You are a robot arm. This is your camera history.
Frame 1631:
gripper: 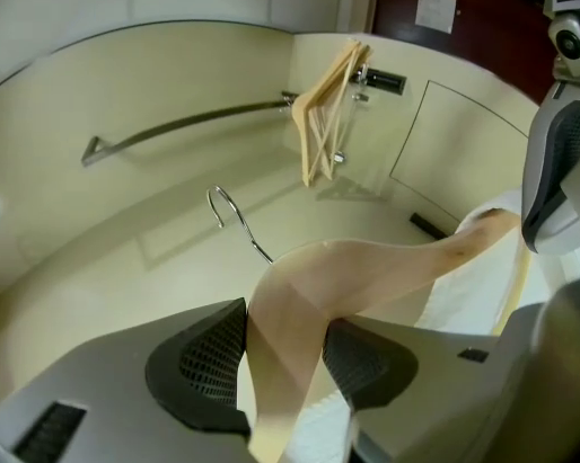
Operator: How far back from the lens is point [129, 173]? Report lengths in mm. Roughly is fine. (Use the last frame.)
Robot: 406 mm.
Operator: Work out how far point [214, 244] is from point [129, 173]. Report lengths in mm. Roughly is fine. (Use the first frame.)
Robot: 380 mm.
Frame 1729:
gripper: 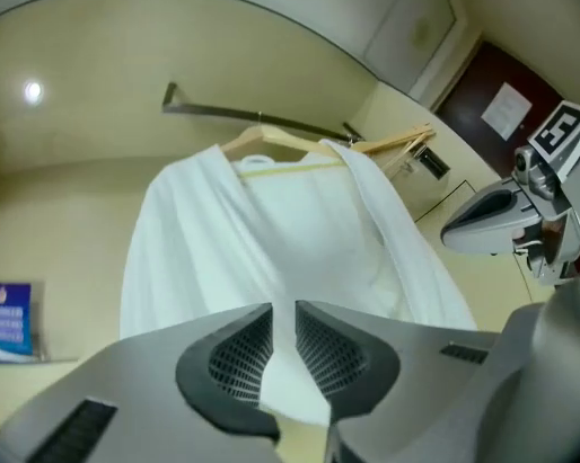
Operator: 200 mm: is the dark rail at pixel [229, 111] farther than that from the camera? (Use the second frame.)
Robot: Yes.
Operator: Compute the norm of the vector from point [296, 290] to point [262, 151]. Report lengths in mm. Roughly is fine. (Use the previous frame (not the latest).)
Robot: 768 mm.
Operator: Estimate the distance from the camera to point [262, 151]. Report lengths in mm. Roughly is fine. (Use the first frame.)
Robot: 733 mm.
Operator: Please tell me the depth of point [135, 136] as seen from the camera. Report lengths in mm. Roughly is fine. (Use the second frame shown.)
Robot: 408 mm.
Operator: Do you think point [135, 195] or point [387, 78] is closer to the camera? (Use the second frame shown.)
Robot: Point [135, 195].
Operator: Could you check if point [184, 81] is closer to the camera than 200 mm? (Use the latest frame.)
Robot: No.
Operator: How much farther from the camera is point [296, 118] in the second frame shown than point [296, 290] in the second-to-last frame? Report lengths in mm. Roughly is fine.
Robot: 553 mm.
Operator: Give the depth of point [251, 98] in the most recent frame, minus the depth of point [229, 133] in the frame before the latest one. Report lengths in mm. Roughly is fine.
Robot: -77 mm.
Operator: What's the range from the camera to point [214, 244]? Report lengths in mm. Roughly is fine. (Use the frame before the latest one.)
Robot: 493 mm.
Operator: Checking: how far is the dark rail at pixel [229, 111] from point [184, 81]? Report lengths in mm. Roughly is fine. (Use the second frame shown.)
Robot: 218 mm.
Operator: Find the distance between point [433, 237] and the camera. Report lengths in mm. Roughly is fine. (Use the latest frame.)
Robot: 573 mm.
